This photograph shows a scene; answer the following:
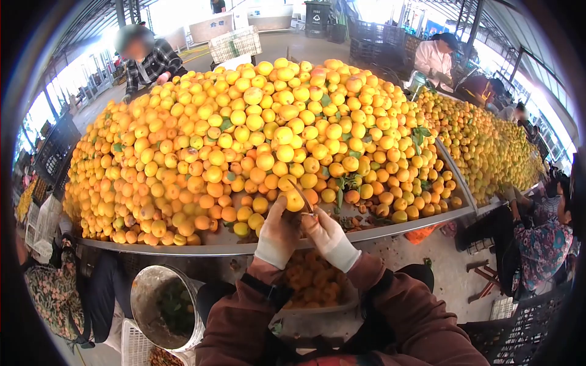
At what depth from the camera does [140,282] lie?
1.477 feet

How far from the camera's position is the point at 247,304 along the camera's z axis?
0.923 ft

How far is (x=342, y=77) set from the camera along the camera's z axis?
0.542 m

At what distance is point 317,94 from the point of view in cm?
51.4

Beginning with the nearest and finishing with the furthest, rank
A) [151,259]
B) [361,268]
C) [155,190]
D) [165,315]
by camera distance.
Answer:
[361,268]
[155,190]
[165,315]
[151,259]

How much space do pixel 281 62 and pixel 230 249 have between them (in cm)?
58.4

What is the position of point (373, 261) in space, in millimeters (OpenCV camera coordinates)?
(135, 122, 311)

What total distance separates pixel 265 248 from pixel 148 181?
1.452ft

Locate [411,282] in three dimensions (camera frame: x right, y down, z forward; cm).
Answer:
(21.3, 16.6, 28.4)

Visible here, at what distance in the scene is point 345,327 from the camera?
686mm

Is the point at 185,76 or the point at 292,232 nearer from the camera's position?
the point at 292,232

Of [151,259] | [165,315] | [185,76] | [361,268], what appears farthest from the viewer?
[151,259]

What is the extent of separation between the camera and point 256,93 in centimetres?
47.3

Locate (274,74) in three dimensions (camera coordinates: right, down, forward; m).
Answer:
(-0.083, -0.392, 0.517)

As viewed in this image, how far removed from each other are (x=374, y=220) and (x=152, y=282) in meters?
0.849

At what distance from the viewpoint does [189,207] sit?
1.602 ft

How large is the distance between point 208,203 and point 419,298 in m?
0.561

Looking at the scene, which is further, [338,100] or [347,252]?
[338,100]

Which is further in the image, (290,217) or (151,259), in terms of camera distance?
(151,259)

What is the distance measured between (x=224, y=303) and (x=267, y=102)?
54.2cm

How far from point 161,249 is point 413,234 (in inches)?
42.23

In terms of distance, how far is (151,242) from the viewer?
405 mm

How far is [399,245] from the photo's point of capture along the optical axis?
88.4 cm
